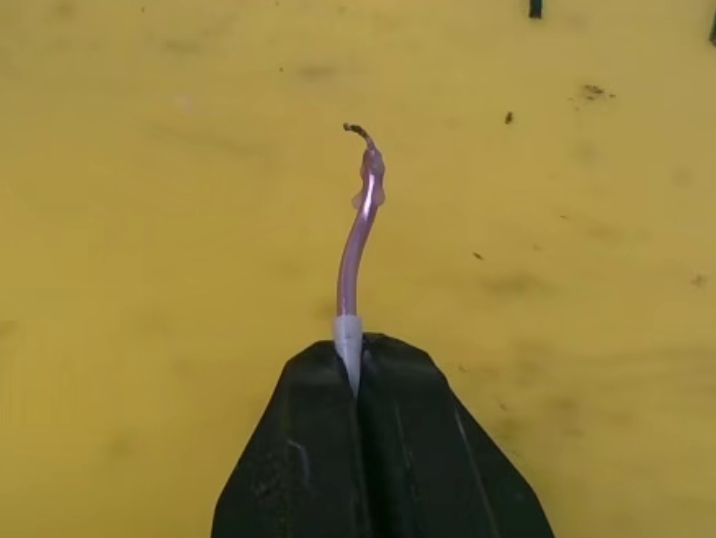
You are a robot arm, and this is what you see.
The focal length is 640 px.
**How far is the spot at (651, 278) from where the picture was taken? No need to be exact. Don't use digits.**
one hundred thirty-four millimetres

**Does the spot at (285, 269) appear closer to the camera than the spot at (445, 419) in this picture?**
no

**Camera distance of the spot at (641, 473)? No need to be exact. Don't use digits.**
one hundred fourteen millimetres

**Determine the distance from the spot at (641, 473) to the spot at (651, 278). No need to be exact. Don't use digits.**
forty millimetres

